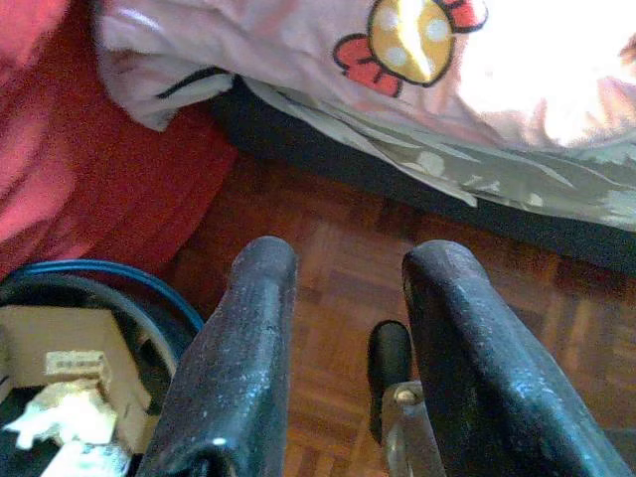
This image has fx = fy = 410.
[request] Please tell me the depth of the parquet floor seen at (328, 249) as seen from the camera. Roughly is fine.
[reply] About 71 cm
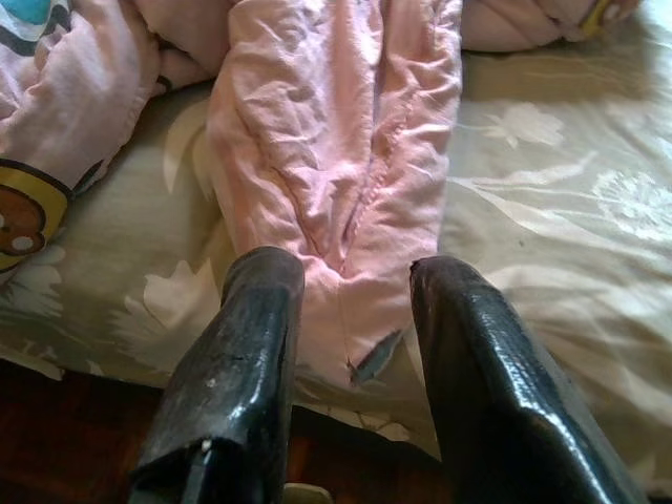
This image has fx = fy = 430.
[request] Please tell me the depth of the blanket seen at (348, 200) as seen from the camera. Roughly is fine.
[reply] About 23 cm
